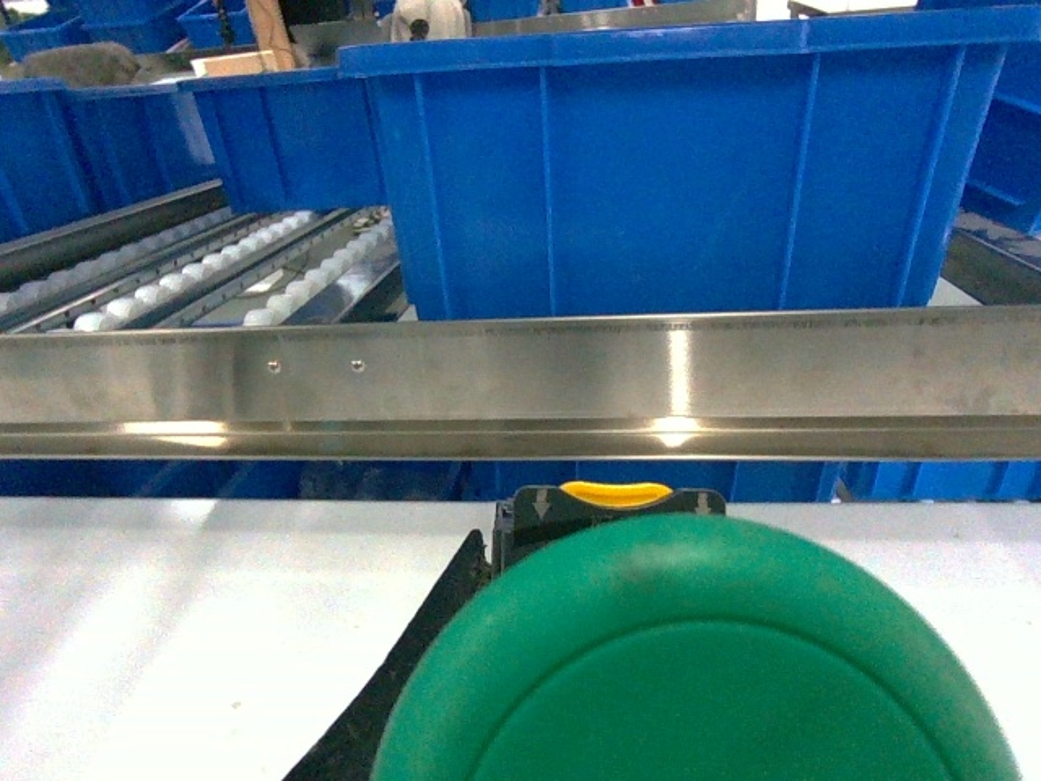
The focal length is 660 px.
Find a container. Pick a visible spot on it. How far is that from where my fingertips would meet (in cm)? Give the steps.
Where the fingertips would meet: at (588, 548), depth ≈ 10.1 cm
Container: at (290, 134), depth ≈ 84.1 cm
Ahead = object depth - fingertip depth = 84.1 - 10.1 = 74.0 cm
Right of the fingertips ≈ -31.7 cm
Down from the fingertips ≈ -36.4 cm
Distance = √(ahead² + right² + down²) = √(74.0² + (-31.7)² + (-36.4)²) = 88.4 cm
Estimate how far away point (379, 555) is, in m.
0.481
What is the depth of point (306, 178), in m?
0.870
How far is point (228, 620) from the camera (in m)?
0.447
